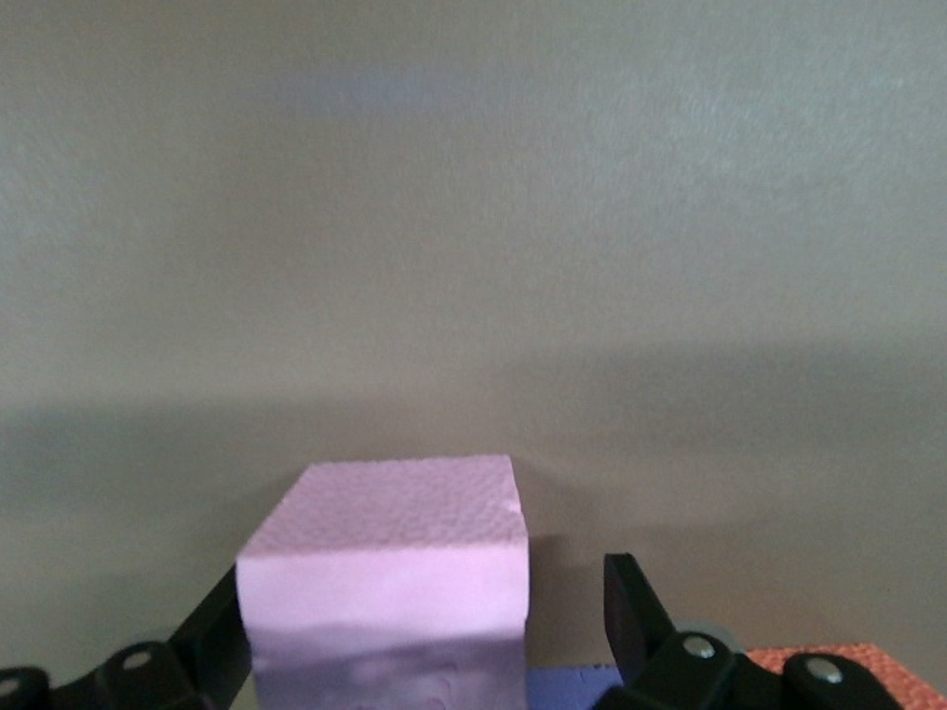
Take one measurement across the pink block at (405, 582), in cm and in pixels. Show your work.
True size ≈ 5.6 cm
Edges: (237, 582), (527, 582)
Size in pixels = 527 - 237 = 290 px
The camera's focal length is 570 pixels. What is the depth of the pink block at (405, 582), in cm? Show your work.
Depth = focal length · true size / size in pixels = 570 · 5.6 / 290 = 11.0 cm
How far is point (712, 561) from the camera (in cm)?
18.0
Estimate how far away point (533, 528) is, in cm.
17.7
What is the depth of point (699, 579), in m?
0.18
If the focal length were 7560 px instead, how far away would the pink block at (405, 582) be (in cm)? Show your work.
Depth = focal length · true size / size in pixels = 7560 · 5.6 / 290 = 146.0 cm
